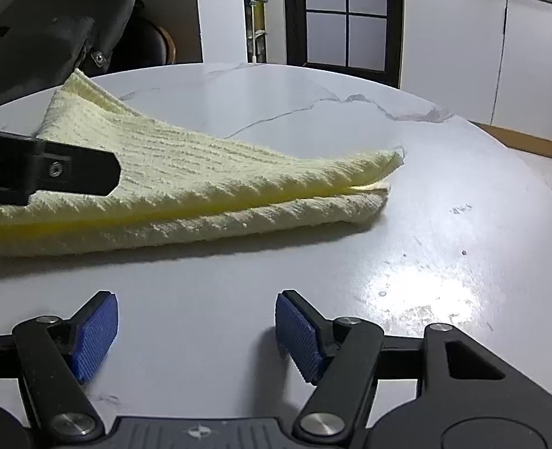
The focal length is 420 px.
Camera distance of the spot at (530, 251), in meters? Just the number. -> 0.204
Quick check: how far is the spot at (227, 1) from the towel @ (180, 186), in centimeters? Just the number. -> 84.7
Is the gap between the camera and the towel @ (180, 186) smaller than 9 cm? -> nope
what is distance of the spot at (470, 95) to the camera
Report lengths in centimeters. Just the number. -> 177.7
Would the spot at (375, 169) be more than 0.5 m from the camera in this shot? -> nope
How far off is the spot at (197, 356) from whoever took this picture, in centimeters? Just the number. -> 15.4
